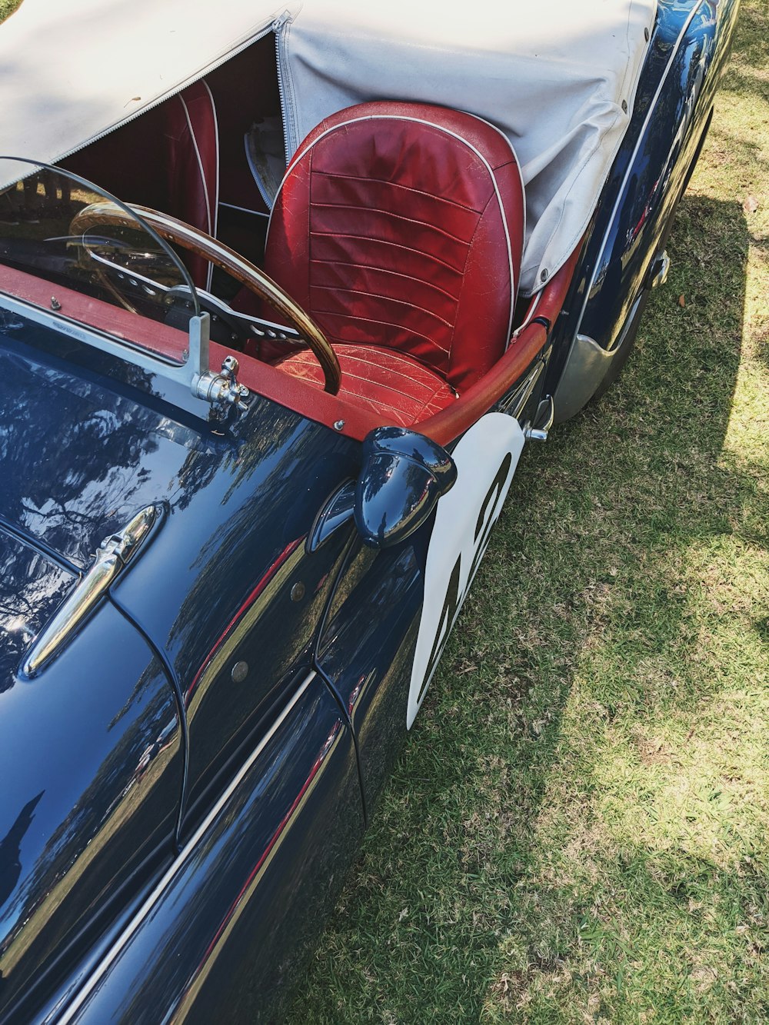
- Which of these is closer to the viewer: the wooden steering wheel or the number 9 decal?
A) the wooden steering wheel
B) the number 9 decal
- A) the wooden steering wheel
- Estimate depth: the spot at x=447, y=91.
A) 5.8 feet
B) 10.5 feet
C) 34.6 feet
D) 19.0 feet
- A) 5.8 feet
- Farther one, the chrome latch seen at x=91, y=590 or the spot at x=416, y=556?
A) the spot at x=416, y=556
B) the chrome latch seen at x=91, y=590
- A) the spot at x=416, y=556
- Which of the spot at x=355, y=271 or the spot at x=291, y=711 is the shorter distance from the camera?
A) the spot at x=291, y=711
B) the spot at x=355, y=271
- A) the spot at x=291, y=711
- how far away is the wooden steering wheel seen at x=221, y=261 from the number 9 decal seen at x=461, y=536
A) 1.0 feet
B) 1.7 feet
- B) 1.7 feet
